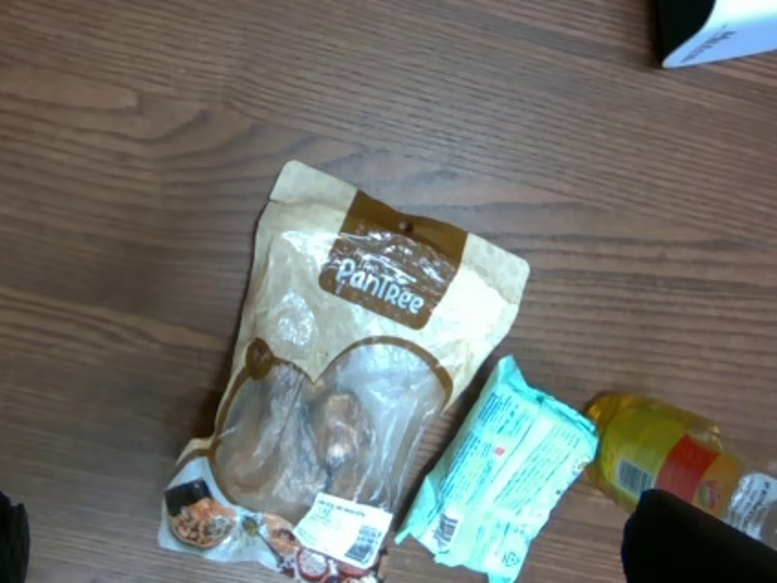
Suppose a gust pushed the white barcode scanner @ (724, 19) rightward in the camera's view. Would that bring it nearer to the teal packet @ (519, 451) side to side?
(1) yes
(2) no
2
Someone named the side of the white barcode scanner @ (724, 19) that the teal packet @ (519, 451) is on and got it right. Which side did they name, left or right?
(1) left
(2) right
1
